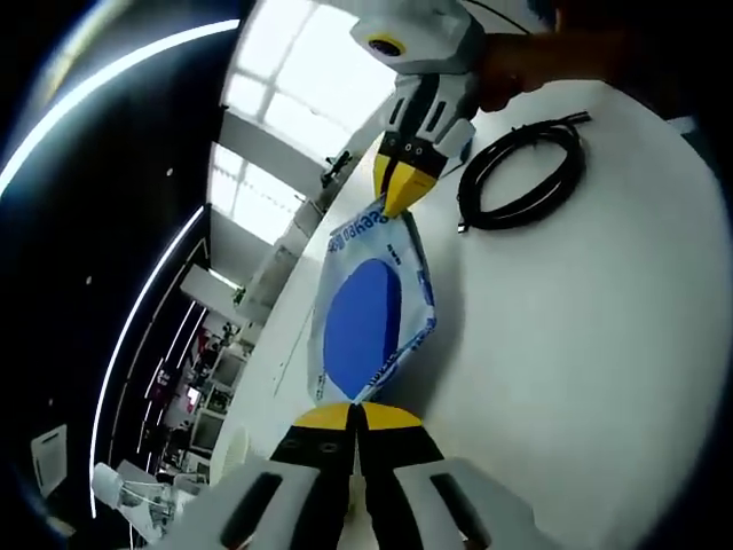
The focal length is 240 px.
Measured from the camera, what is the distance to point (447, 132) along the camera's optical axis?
0.442ft

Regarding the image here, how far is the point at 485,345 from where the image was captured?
5.01 inches

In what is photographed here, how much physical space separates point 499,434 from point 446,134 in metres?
0.184

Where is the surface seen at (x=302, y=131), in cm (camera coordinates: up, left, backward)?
(188.6, 72.8, -241.0)

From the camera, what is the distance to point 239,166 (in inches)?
120.89

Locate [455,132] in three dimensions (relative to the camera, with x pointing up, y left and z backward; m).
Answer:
(0.107, -0.063, -0.132)

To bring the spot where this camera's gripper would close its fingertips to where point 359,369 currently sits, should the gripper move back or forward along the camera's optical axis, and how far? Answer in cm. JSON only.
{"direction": "forward", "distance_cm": 5.0}

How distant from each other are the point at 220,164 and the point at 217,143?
42.6cm

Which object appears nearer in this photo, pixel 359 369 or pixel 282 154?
pixel 359 369

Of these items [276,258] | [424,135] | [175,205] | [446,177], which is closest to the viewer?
[424,135]

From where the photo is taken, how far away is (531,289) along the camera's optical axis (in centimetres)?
11.6

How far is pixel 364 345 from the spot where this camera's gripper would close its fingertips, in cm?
5.6

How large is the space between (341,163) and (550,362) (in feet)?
8.394

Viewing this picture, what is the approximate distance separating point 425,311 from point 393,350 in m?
0.034

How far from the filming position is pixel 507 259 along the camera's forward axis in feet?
0.468

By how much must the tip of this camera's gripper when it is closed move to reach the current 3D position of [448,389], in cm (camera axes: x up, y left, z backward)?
(-1.0, -5.4, -0.8)

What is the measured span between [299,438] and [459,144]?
0.193 meters

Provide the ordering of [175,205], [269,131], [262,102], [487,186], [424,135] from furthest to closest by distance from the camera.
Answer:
[175,205] > [269,131] > [262,102] > [487,186] > [424,135]

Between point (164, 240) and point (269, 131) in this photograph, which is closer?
point (269, 131)

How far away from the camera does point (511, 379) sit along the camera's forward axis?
0.101 metres

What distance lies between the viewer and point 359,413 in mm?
105

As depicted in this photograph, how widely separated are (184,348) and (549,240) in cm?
592.6

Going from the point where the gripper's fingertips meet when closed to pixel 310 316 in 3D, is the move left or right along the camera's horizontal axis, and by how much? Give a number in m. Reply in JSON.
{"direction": "left", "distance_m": 0.095}

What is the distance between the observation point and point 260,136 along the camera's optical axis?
8.274ft

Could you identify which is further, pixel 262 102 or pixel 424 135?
pixel 262 102

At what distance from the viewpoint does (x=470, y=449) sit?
0.096 meters

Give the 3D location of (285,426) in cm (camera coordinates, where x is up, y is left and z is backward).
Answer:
(-19.3, 10.9, -28.7)
